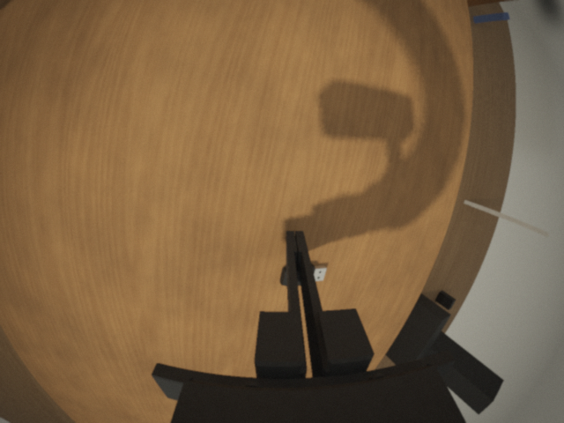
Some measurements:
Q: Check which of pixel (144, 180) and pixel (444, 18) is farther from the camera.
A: Pixel (444, 18) sits farther back.
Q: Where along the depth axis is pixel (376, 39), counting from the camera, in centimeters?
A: 13.4cm from the camera.
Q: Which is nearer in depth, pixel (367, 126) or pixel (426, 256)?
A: It's pixel (367, 126).
